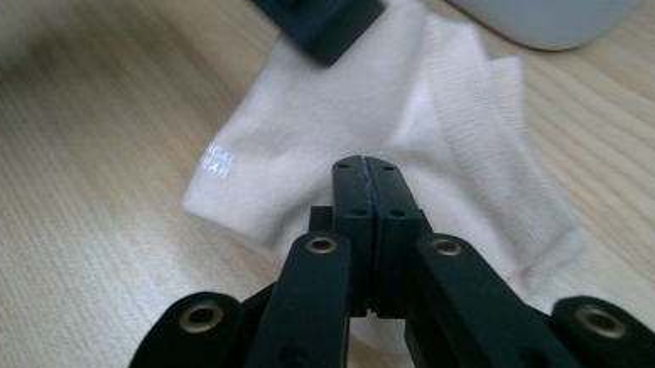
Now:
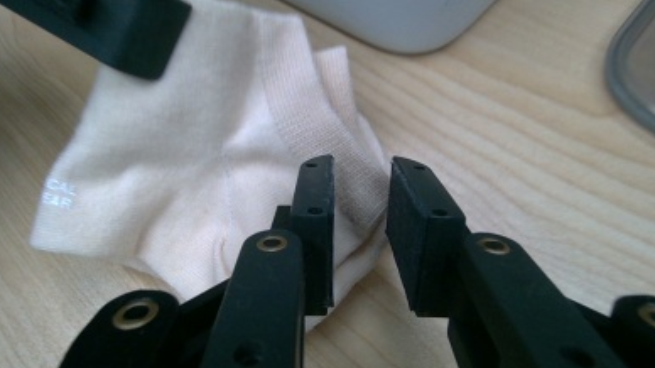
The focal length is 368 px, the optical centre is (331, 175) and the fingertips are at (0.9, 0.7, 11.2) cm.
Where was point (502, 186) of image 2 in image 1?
[636, 204]
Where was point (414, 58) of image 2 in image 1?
[543, 54]
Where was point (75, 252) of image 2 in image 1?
[218, 219]
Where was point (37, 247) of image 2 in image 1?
[186, 207]
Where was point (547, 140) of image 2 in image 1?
out of view
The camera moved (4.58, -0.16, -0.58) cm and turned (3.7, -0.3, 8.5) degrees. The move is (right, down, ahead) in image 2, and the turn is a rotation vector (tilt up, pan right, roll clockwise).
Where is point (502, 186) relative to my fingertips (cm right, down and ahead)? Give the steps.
In image 1: (636, 204)
Lens distortion: small
Without the rotation = (636, 204) rotated by (-3.7, 0.3, -8.5) degrees = (643, 182)
Shift in x = 643 - 502 = 141 px
Pixels from centre = 643 - 331 = 312 px
Depth = (focal length * move right - pixels from centre * move ahead) / shift = (368 * 4.58 - 312 * (-0.58)) / 141 = (1685.44 - (-180.96)) / 141 = 1866.4 / 141 = 13.2 cm
Right of the camera = (x - centre x) * depth / focal length = (502 - 331) * 13.2 / 368 = 6.1 cm
Down from the camera = (y - centre y) * depth / focal length = (186 - 175) * 13.2 / 368 = 0.4 cm
From the fingertips = (right, down, depth) - fingertips = (6.1, 0.4, 13.2) - (0.9, 0.7, 11.2) = (5.2, -0.3, 2.0) cm
Would the fingertips close on that exact spot? no
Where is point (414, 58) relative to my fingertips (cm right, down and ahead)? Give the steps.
In image 1: (543, 54)
Lens distortion: small
Without the rotation = (543, 54) rotated by (-3.7, 0.3, -8.5) degrees = (523, 50)
Shift in x = 523 - 414 = 109 px
Pixels from centre = 523 - 331 = 192 px
Depth = (focal length * move right - pixels from centre * move ahead) / shift = (368 * 4.58 - 192 * (-0.58)) / 109 = (1685.44 - (-111.36)) / 109 = 1796.8 / 109 = 16.5 cm
Right of the camera = (x - centre x) * depth / focal length = (414 - 331) * 16.5 / 368 = 3.7 cm
Down from the camera = (y - centre y) * depth / focal length = (58 - 175) * 16.5 / 368 = -5.2 cm
From the fingertips = (right, down, depth) - fingertips = (3.7, -5.2, 16.5) - (0.9, 0.7, 11.2) = (2.8, -5.9, 5.3) cm
Would the fingertips close on that exact spot? no
